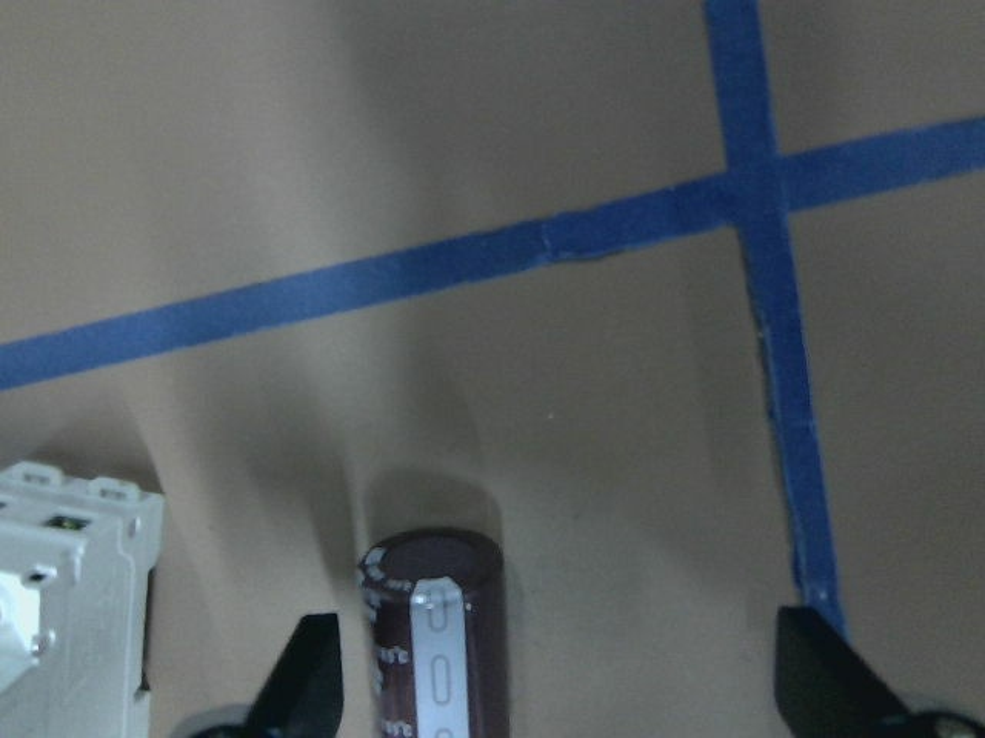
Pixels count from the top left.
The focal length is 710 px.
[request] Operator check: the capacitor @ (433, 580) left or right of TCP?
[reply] I'd say left.
